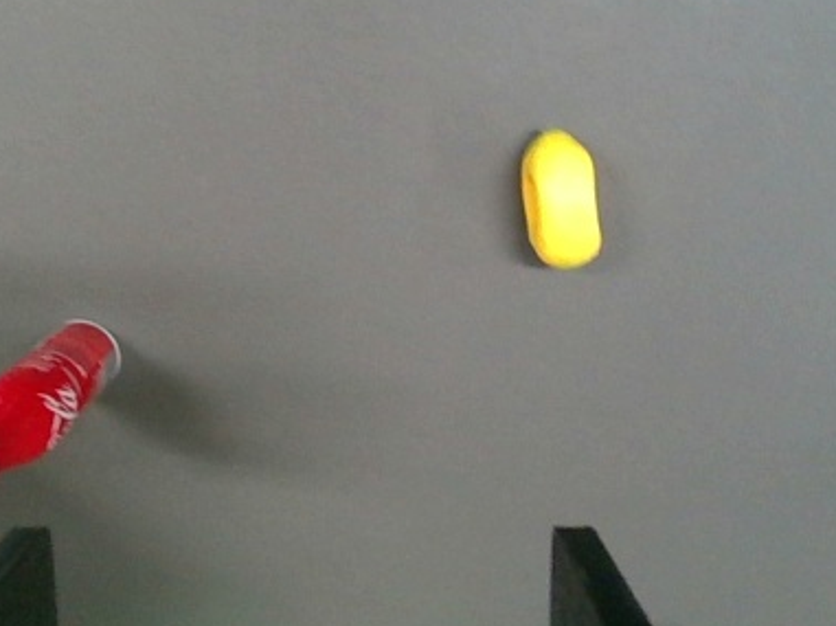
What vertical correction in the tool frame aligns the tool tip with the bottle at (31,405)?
down 74 millimeters
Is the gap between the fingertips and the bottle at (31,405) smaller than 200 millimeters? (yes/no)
no
